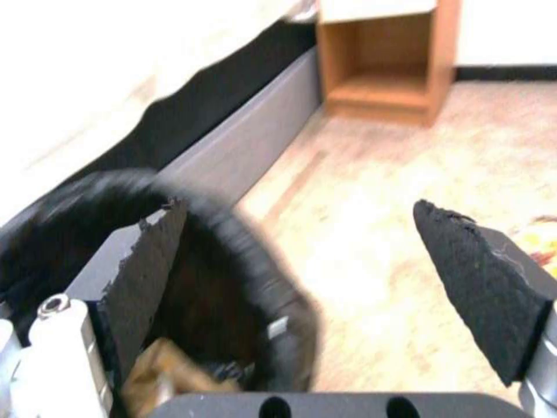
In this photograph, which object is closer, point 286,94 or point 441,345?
point 441,345

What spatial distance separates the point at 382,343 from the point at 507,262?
1.572 feet

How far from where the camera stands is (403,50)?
1.15 metres

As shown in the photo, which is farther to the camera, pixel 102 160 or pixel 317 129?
pixel 317 129

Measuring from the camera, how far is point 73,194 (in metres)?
0.23

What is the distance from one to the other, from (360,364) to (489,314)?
456mm

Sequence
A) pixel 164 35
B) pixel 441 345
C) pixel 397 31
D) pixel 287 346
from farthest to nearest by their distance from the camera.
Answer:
pixel 397 31, pixel 164 35, pixel 441 345, pixel 287 346

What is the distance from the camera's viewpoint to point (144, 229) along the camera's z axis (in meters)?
0.09

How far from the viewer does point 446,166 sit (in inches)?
31.21

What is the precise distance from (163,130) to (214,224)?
57.5cm

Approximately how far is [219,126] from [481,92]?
0.94 metres

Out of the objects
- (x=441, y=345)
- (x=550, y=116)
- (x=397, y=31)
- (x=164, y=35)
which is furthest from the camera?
(x=397, y=31)

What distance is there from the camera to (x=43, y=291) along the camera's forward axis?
235 millimetres

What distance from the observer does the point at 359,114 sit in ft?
3.53

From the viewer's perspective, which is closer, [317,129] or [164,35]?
[164,35]

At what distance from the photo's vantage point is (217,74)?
80.7 centimetres

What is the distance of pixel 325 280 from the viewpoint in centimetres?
63.0

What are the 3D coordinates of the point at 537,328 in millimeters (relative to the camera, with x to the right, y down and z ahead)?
(65, 22, 70)

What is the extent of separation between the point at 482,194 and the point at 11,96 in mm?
956

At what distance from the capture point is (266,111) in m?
0.95

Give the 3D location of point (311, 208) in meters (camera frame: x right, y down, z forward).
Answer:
(0.094, -0.004, 0.804)

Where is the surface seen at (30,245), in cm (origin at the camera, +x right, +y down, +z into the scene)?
(-19.3, 2.0, 21.8)

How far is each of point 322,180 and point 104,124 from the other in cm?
58.4
